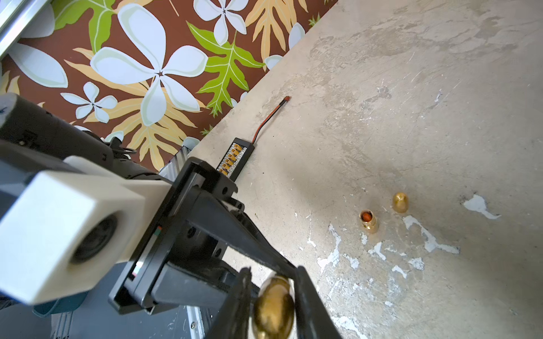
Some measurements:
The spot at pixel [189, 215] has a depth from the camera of thirteen centimetres.
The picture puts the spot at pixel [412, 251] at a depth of twenty-five centimetres.
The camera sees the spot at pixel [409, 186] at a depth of twenty-eight centimetres.
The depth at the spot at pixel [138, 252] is twelve centimetres.
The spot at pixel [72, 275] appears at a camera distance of six centimetres.
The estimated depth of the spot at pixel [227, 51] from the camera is fifty-six centimetres.
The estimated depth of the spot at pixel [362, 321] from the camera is twenty-four centimetres.
